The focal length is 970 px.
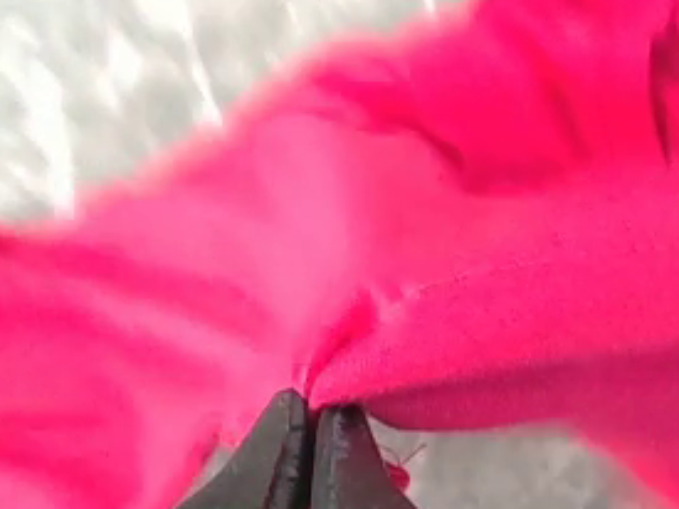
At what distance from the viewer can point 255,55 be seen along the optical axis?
50.5 cm

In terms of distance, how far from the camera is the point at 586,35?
1.267 feet

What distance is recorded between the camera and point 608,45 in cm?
38.2

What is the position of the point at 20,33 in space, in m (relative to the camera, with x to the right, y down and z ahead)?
(-0.197, -0.136, 0.607)

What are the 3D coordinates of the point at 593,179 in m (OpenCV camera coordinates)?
(0.100, -0.029, 0.380)

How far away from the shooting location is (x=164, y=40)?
21.27 inches

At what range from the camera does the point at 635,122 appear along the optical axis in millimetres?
376

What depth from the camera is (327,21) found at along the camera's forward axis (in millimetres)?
485

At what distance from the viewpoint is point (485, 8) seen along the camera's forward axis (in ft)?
1.34

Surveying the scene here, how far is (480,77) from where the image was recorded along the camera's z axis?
0.40 m

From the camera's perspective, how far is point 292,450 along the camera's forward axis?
0.11 meters
